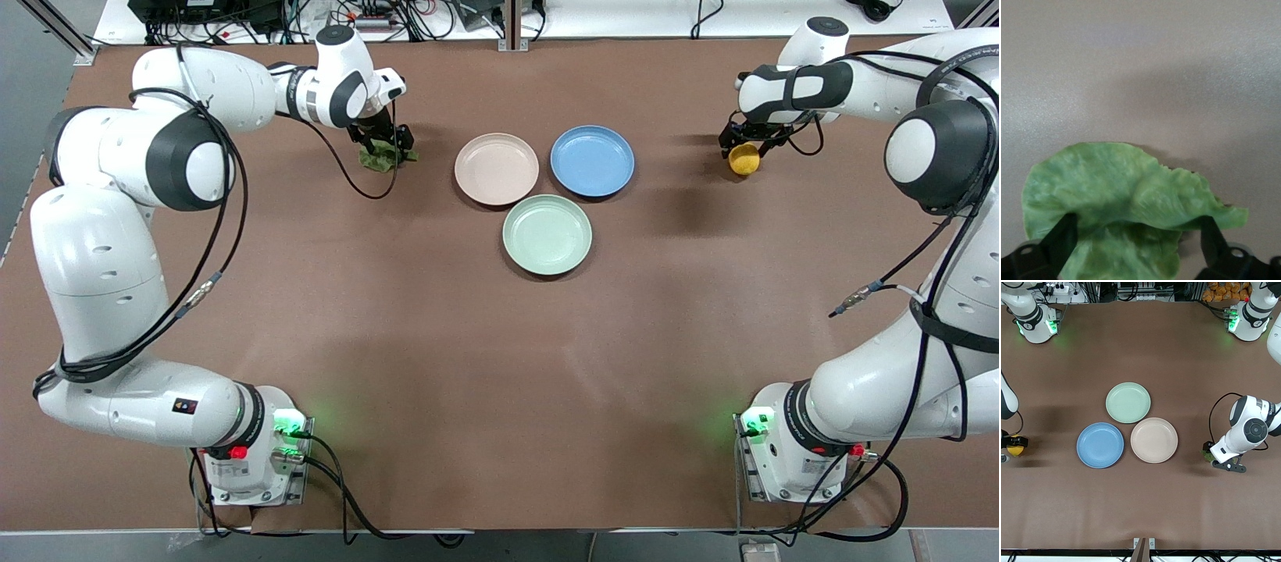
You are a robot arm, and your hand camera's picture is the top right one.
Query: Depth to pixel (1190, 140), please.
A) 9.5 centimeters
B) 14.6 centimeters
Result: B)
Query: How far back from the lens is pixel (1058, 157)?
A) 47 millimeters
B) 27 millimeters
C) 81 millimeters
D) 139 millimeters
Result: D)
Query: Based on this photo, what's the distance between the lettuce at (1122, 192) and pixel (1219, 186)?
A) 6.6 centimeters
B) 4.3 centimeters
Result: A)
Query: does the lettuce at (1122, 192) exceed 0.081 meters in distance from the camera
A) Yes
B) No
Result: A)
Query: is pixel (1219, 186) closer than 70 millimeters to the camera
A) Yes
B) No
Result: B)
